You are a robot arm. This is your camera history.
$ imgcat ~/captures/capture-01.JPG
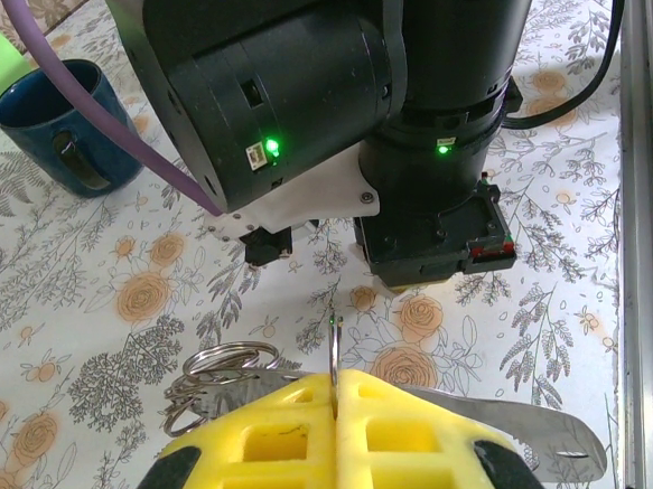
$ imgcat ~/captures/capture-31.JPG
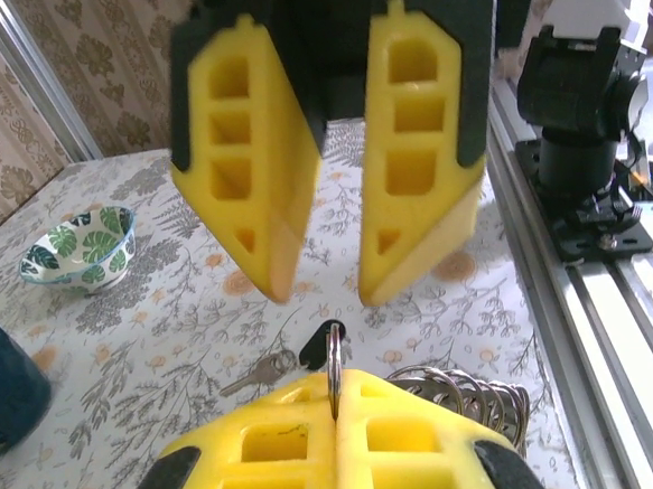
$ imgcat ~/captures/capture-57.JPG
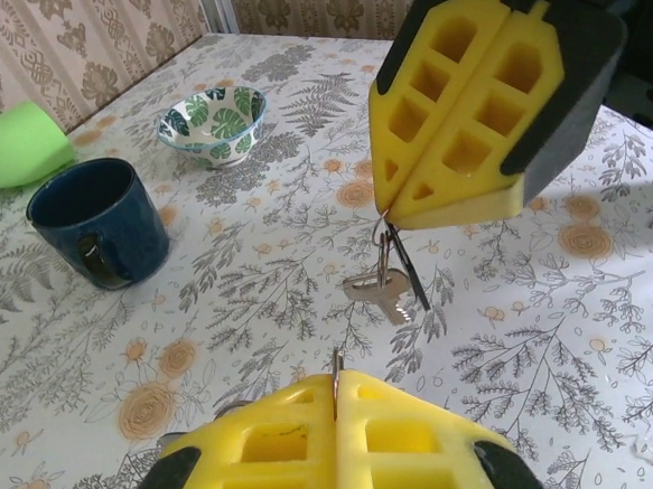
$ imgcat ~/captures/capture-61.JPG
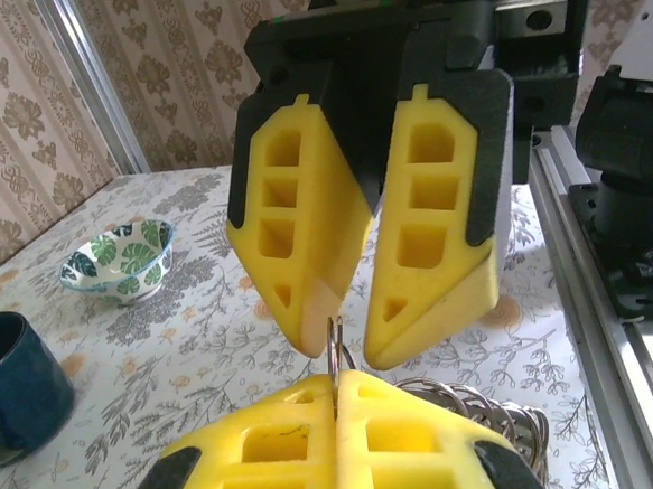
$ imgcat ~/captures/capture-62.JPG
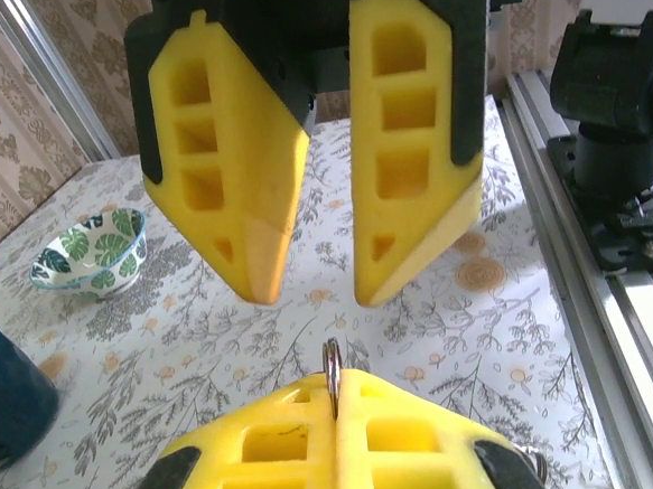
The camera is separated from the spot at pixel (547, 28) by 0.580 m.
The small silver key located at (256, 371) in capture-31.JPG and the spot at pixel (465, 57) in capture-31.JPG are 0.303 m apart.
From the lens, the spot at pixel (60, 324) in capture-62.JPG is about 0.447 m away.
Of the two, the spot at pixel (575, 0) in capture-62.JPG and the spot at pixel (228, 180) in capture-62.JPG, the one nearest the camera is the spot at pixel (228, 180) in capture-62.JPG.
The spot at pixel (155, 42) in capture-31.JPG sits 0.690 m from the camera.
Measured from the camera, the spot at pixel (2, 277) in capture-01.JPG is 0.353 m away.
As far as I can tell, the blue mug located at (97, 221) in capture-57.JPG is 0.329 m from the camera.
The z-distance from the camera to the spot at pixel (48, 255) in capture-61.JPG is 0.612 m.
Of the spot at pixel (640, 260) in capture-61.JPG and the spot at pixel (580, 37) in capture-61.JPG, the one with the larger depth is the spot at pixel (640, 260) in capture-61.JPG.
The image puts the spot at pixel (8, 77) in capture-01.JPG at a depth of 0.489 m.
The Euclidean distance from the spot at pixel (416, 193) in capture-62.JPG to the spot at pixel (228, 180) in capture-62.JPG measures 0.041 m.
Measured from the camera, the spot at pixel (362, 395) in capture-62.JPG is 0.081 m away.
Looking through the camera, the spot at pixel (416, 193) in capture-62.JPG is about 0.092 m away.
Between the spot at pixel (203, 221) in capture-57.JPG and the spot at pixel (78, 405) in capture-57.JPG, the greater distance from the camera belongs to the spot at pixel (203, 221) in capture-57.JPG.
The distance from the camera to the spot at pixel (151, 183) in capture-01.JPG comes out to 0.389 m.
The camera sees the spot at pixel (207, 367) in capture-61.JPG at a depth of 0.377 m.
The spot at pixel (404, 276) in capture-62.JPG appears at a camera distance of 0.093 m.
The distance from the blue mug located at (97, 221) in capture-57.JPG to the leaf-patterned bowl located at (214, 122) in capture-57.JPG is 0.237 m.
